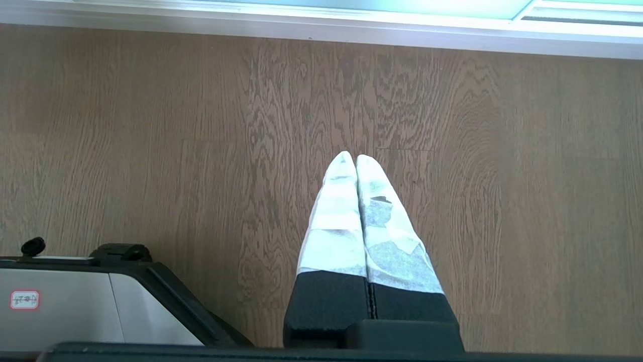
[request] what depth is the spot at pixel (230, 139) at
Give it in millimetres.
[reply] 654 mm.
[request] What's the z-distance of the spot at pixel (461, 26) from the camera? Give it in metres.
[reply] 0.625 m.
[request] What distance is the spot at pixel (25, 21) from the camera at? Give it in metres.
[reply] 0.652 m.
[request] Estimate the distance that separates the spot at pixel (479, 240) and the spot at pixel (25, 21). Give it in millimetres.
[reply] 1020 mm.
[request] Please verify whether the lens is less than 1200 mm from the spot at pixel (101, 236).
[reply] Yes.
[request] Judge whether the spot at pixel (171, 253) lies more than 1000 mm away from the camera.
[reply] No.
